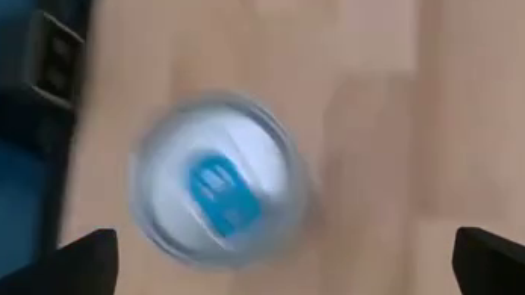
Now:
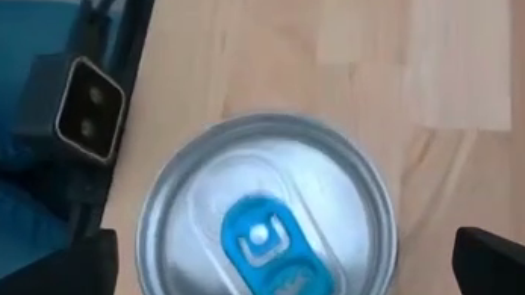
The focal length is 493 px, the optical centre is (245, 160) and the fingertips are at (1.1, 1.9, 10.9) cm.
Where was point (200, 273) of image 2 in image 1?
[173, 207]
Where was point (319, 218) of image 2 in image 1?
[255, 168]
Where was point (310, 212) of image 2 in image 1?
[249, 164]
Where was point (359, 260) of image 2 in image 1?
[283, 194]
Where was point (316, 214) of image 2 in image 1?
[253, 165]
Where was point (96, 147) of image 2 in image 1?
[61, 93]
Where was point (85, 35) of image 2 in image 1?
out of view
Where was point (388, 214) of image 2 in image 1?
[301, 166]
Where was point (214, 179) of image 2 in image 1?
[179, 143]
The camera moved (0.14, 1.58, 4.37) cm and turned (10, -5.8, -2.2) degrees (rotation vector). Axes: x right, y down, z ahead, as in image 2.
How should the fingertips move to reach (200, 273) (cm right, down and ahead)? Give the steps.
In image 1: (173, 207)
Lens distortion: small
With the camera's turn undone = (173, 207) rotated by (-10, 5.8, 2.2) degrees = (219, 293)
Disparity in y = 293 - 273 = 20 px
Pixels from centre = 293 - 160 = 133 px
Depth = (focal length × move down - pixels from centre × move ahead) / disparity = (493 × 1.58 - 133 × 4.37) / 20 = (778.94 - 581.21) / 20 = 197.73 / 20 = 9.9 cm
Right of the camera = (x - centre x) × depth / focal length = (200 - 245) × 9.9 / 493 = -0.9 cm
Down from the camera = (y - centre y) × depth / focal length = (273 - 160) × 9.9 / 493 = 2.3 cm
Offset = (right, down, depth) - fingertips = (-0.9, 2.3, 9.9) - (1.1, 1.9, 10.9) = (-2.0, 0.4, -1.0) cm
Between the fingers? yes
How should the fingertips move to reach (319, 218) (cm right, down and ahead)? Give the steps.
In image 1: (255, 168)
Lens distortion: small
With the camera's turn undone = (255, 168) rotated by (-10, 5.8, 2.2) degrees = (304, 257)
Disparity in y = 257 - 218 = 39 px
Pixels from centre = 257 - 160 = 97 px
Depth = (focal length × move down - pixels from centre × move ahead) / disparity = (493 × 1.58 - 97 × 4.37) / 39 = (778.94 - 423.89) / 39 = 355.05 / 39 = 9.1 cm
Right of the camera = (x - centre x) × depth / focal length = (319 - 245) × 9.1 / 493 = 1.4 cm
Down from the camera = (y - centre y) × depth / focal length = (218 - 160) × 9.1 / 493 = 1.1 cm
Offset = (right, down, depth) - fingertips = (1.4, 1.1, 9.1) - (1.1, 1.9, 10.9) = (0.3, -0.8, -1.8) cm
Between the fingers? maybe
